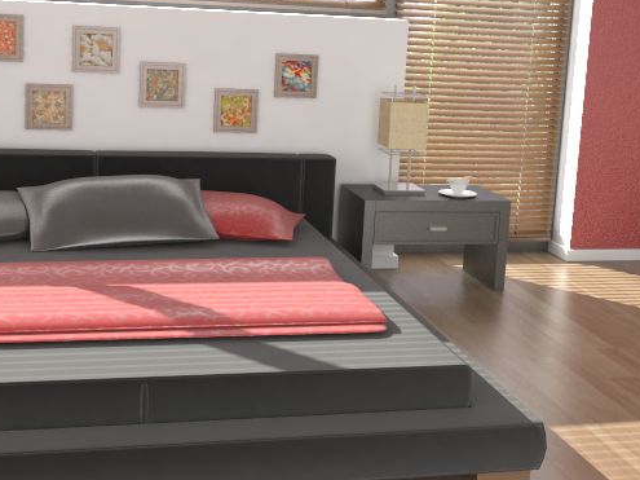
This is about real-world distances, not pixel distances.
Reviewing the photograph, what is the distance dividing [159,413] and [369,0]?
3.13 meters

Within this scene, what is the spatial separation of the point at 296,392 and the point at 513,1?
3.32 meters

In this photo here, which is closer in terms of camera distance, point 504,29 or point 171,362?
point 171,362

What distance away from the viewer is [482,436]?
315 centimetres

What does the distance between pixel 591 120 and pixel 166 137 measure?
2.19 meters

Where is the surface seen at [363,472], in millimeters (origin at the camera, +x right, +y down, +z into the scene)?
(118, 618, 3079)

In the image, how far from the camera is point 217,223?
15.1ft

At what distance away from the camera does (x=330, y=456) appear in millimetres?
3040

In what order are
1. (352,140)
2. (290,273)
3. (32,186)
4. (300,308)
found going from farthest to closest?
(352,140), (32,186), (290,273), (300,308)

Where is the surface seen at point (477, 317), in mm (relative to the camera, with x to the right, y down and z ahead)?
(668, 327, 4849)

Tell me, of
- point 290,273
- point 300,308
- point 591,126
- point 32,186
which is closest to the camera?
point 300,308

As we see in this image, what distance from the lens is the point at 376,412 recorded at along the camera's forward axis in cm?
322

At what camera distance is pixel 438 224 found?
16.9 feet

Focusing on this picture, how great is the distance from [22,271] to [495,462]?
172cm

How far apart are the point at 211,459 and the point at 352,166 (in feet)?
8.85

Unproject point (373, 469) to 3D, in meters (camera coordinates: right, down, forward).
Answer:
(0.14, 0.61, 3.08)

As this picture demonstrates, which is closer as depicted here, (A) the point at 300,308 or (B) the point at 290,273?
(A) the point at 300,308

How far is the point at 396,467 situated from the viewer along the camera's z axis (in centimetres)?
310

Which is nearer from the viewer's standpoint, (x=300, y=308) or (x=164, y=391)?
(x=164, y=391)

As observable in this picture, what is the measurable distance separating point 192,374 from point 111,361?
24 centimetres

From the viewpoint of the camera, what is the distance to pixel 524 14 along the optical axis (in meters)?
5.78

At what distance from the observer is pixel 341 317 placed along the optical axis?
3.53 metres

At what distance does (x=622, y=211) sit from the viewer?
5989 mm
